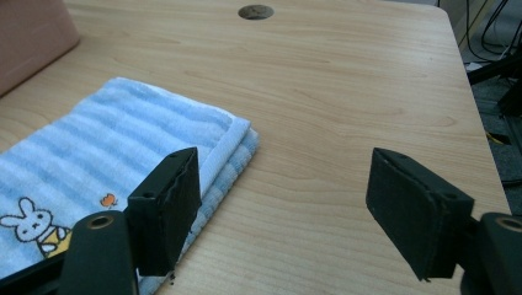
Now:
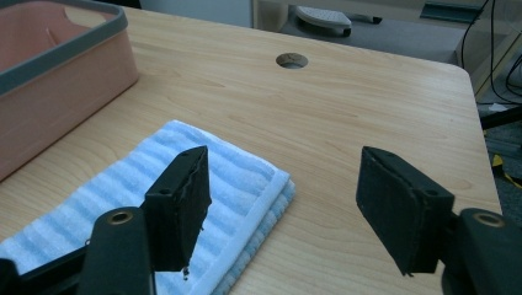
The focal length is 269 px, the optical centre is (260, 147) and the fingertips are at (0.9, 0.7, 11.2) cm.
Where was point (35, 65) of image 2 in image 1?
out of view
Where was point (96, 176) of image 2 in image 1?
[17, 144]
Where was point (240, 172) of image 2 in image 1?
[193, 125]
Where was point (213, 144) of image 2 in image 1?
[162, 98]
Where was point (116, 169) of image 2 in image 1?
[42, 134]
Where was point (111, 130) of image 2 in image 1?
[44, 97]
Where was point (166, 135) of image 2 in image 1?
[106, 93]
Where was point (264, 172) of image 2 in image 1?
[219, 121]
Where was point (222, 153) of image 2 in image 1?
[172, 106]
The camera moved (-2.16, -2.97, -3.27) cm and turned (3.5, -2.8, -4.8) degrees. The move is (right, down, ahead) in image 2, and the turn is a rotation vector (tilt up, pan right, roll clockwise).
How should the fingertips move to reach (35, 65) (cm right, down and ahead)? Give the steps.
Match in image 1: out of view, so can't triangulate
Depth: about 23.9 cm
Right of the camera: about -20.3 cm
Down from the camera: about -7.3 cm
From the fingertips = (right, down, depth) - fingertips = (-20.3, -7.3, 23.9) - (0.9, 0.7, 11.2) = (-21.2, -8.0, 12.7) cm
Would the fingertips close on that exact spot? no
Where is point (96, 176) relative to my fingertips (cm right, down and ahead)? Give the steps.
Match in image 1: (17, 144)
Lens distortion: small
With the camera's turn undone = (17, 144) rotated by (-3.5, 2.8, 4.8) degrees = (40, 141)
Shift in x = 40 - 96 = -56 px
Pixels from centre = 40 - 260 = -220 px
Depth = (focal length * move right - pixels from centre * move ahead) / shift = (269 * (-2.16) - (-220) * (-3.27)) / (-56) = (-581.04 - 719.4) / (-56) = -1300.44 / (-56) = 23.2 cm
Right of the camera: about -14.3 cm
Down from the camera: about 2.6 cm
From the fingertips = (right, down, depth) - fingertips = (-14.3, 2.6, 23.2) - (0.9, 0.7, 11.2) = (-15.2, 1.9, 12.0) cm
Would the fingertips close on that exact spot? no
